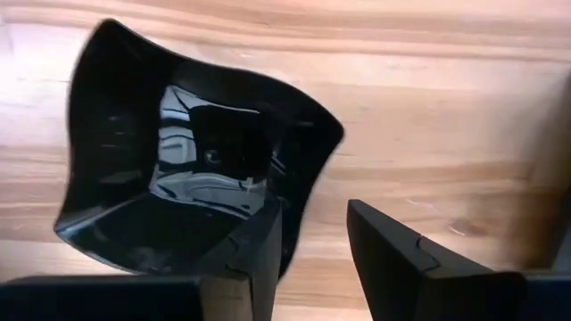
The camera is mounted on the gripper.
[INFO] the wavy-edged plate seen at [169, 152] z-depth (metres): 0.129
[INFO] the wavy-edged plate seen at [169, 152] side relative to gripper (left/right): left
[INFO] the wavy-edged plate seen at [169, 152] up/down offset (gripper frame) (metres): up by 0.014
